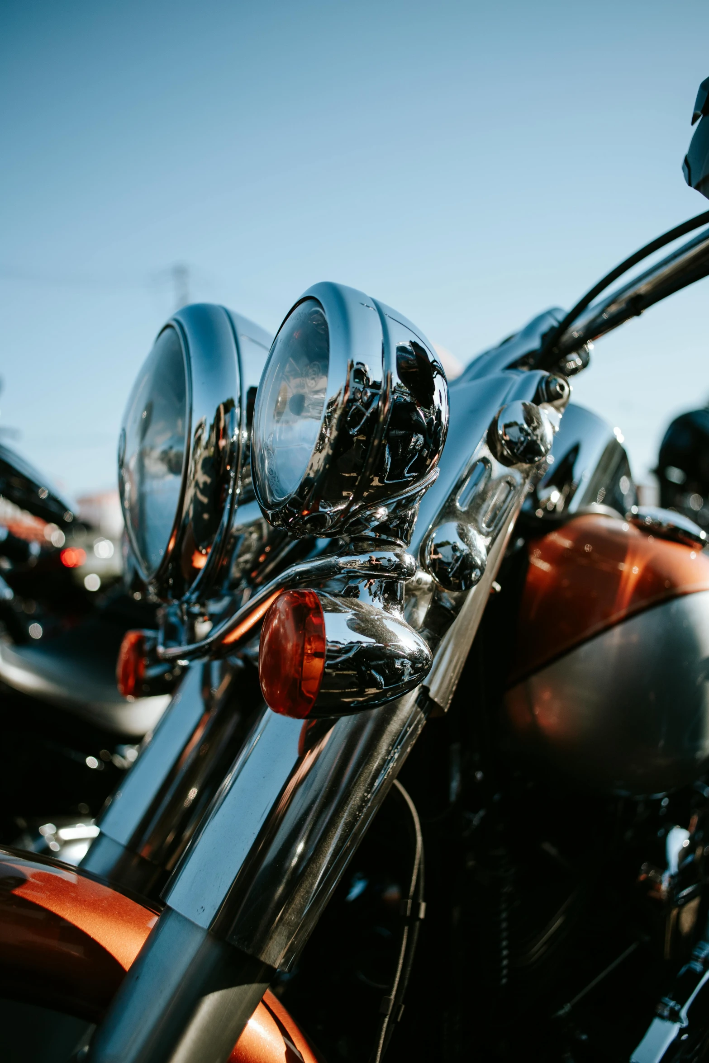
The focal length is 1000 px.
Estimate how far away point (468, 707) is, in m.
0.80
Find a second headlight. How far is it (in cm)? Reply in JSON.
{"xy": [345, 415], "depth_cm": 53.4}
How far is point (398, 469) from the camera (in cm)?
55.5
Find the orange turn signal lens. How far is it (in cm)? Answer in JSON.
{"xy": [292, 653], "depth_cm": 53.4}
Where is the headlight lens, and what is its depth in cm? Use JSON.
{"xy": [154, 451], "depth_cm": 71.7}
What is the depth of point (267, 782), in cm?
58.9
